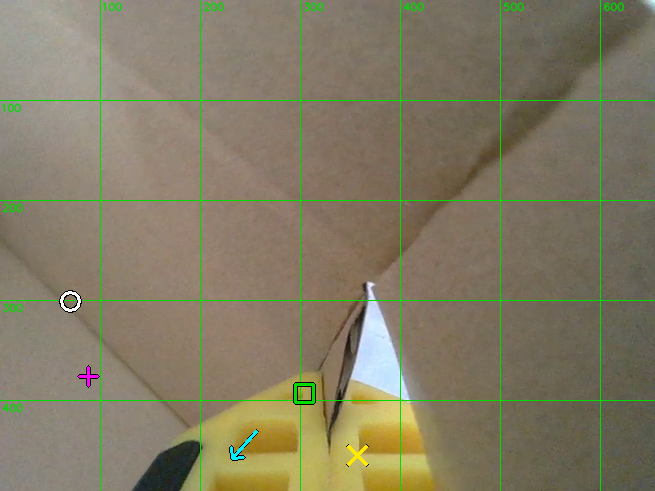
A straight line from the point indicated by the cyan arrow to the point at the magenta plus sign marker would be 23.0 centimeters long.
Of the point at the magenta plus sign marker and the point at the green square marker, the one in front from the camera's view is the point at the green square marker.
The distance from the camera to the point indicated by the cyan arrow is 6.0 centimeters.
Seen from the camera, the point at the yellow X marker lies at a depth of 6.0 centimeters.
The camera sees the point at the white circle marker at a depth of 25.8 centimeters.
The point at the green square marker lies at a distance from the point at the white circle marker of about 23.8 centimeters.
